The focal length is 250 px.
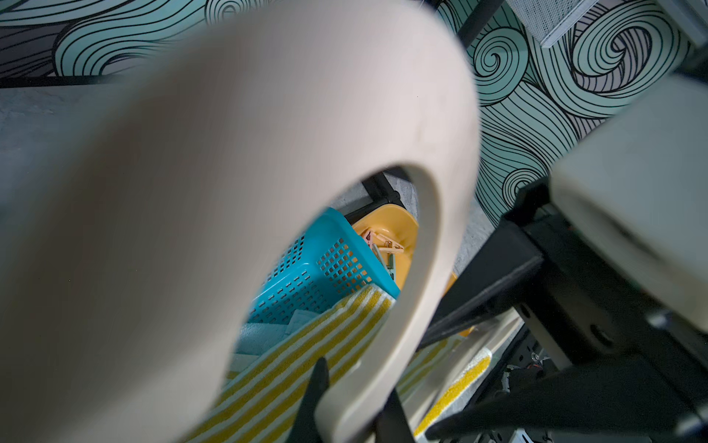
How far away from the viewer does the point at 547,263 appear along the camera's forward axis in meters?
0.106

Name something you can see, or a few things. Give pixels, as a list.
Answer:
- beige hanger (306, 114)

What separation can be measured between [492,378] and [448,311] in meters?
0.475

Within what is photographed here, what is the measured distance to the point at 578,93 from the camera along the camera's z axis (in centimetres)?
50.2

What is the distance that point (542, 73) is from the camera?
1.746ft

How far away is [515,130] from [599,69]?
162mm

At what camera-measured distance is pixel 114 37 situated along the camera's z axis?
391 millimetres

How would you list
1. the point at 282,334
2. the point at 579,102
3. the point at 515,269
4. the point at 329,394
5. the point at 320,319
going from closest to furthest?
the point at 329,394 → the point at 515,269 → the point at 320,319 → the point at 282,334 → the point at 579,102

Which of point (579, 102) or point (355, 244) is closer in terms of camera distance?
point (355, 244)

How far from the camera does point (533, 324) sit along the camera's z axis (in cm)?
13.3

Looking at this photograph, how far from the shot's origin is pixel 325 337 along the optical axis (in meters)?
0.277

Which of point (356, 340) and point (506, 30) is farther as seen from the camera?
point (506, 30)

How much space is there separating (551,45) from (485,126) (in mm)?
194

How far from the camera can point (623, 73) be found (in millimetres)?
451

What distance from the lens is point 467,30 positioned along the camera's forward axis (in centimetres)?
30.1

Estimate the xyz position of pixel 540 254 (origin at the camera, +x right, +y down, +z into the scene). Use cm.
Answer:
(8.1, 1.1, 10.6)

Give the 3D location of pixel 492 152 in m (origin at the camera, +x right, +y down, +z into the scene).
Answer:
(0.379, -0.182, 0.657)

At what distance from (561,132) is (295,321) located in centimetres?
65.3
